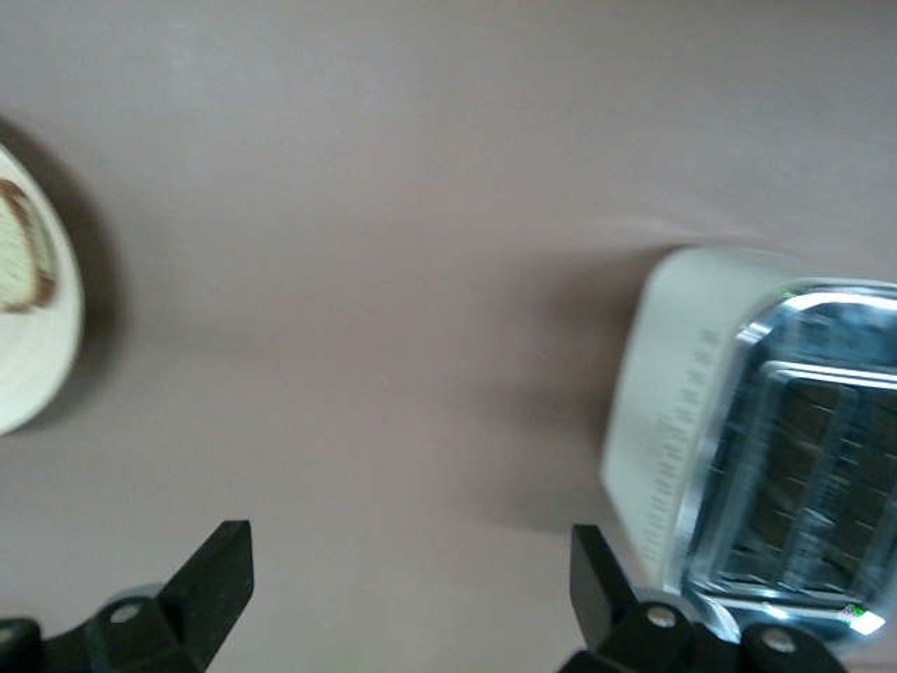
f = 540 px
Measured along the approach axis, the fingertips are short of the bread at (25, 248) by 10.6 inches.
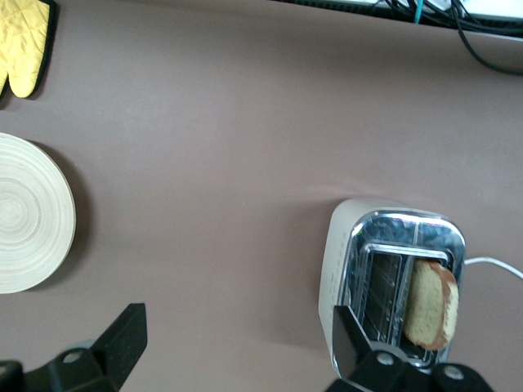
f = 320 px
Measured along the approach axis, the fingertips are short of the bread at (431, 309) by 8.2 inches.
